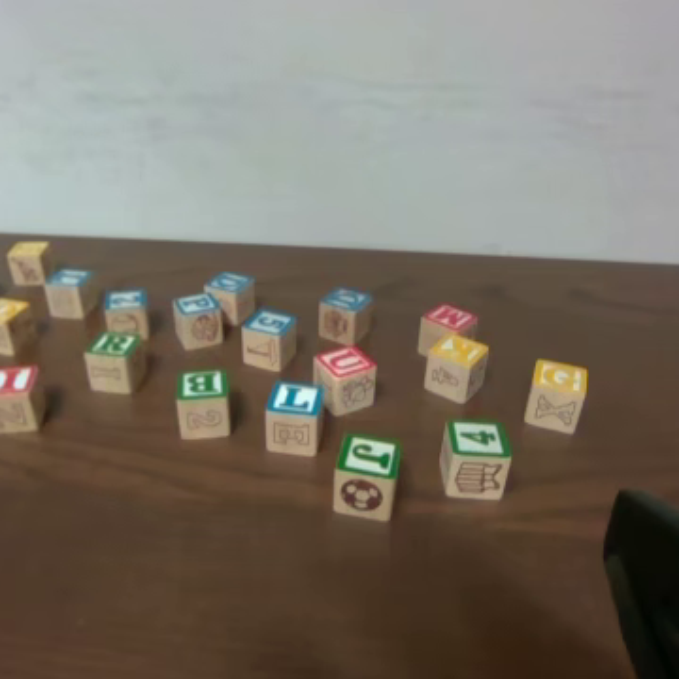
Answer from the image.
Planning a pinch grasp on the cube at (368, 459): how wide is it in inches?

1.2 inches

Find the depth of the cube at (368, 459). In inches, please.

12.3 inches

